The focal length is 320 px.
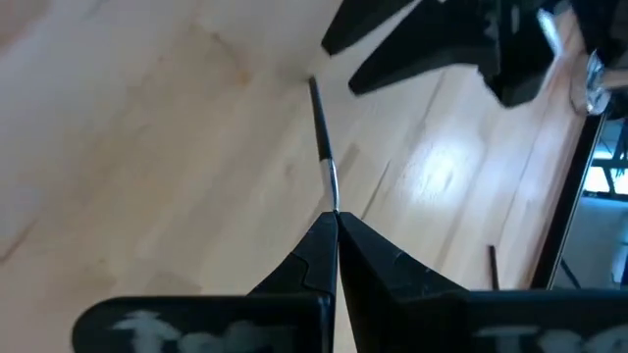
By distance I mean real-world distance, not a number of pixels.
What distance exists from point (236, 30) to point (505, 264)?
1.380 feet

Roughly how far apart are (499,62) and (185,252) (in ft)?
0.66

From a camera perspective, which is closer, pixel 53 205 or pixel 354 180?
pixel 53 205

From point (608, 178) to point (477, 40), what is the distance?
3780 millimetres

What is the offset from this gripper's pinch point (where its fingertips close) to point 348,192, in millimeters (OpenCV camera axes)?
(17, -4, 136)

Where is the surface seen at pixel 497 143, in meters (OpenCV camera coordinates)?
(0.216, -0.035, 0.369)

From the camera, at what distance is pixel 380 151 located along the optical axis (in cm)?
26.0

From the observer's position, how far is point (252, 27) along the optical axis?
190 millimetres

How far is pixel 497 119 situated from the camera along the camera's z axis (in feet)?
1.19

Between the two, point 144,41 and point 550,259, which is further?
point 550,259

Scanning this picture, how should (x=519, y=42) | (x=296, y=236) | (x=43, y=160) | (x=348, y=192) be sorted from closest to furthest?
(x=43, y=160) → (x=519, y=42) → (x=296, y=236) → (x=348, y=192)

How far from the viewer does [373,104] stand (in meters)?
0.25

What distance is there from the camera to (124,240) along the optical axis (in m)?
0.16

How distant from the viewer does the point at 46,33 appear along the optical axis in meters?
0.14

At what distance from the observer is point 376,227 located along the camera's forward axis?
267mm

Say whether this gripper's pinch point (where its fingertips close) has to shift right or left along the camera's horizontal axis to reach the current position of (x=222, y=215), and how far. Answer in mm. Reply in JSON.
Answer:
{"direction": "left", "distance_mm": 64}

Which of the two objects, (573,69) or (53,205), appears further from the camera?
(573,69)

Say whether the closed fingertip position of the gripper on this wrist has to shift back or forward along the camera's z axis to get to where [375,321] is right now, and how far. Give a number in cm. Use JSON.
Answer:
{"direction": "back", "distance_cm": 4.0}

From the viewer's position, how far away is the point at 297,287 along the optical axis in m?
0.06

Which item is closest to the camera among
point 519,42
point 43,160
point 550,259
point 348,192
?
point 43,160

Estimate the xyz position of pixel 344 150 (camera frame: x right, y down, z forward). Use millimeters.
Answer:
(24, -18, 239)

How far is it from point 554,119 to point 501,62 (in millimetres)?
362

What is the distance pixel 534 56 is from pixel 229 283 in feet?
0.72

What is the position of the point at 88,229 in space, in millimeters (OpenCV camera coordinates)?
(-107, 27, 152)

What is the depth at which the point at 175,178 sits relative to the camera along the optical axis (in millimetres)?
173

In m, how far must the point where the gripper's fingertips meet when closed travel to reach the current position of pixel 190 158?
0.11
